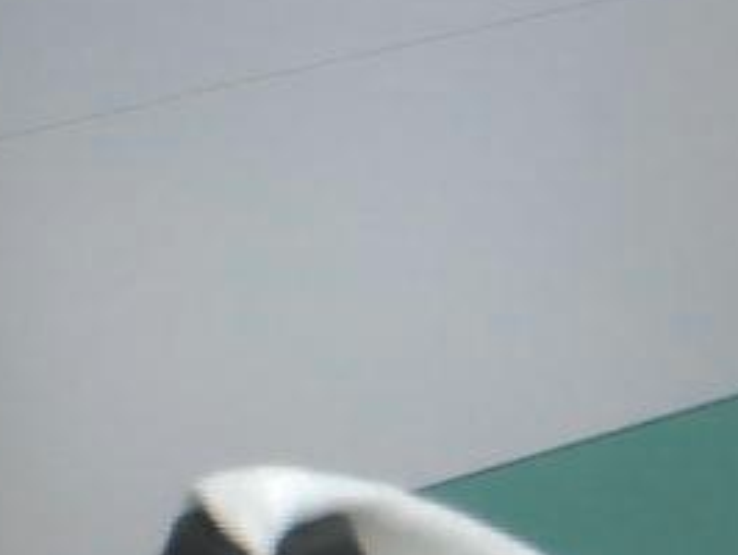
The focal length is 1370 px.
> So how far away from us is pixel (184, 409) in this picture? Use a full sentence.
Along the camera's viewing axis, pixel (184, 409) is 1.75 m out.
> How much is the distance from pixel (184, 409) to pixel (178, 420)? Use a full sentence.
From pixel (184, 409) to pixel (178, 420) it is 0.02 m.
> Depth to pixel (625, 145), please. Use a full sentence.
The distance from the camera to pixel (625, 145) is 2.15 m.
